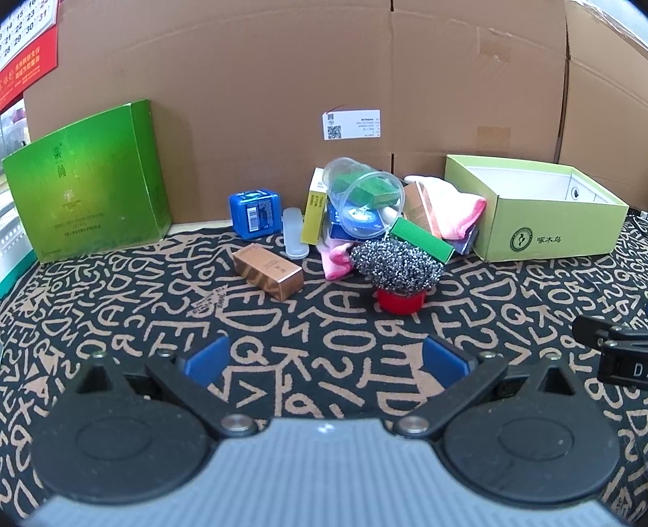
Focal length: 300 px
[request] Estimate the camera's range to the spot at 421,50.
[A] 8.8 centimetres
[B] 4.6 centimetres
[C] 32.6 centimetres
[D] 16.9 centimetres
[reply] [C]
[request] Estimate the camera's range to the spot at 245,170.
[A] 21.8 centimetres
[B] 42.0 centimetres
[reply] [B]
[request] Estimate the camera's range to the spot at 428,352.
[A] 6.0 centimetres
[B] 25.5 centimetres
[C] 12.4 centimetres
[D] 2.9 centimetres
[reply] [C]
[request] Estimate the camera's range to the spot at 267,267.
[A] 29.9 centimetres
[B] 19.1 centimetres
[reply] [A]
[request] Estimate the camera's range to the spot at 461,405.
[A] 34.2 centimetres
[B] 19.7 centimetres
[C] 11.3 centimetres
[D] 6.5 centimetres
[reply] [D]
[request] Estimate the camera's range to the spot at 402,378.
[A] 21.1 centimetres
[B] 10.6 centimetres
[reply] [A]
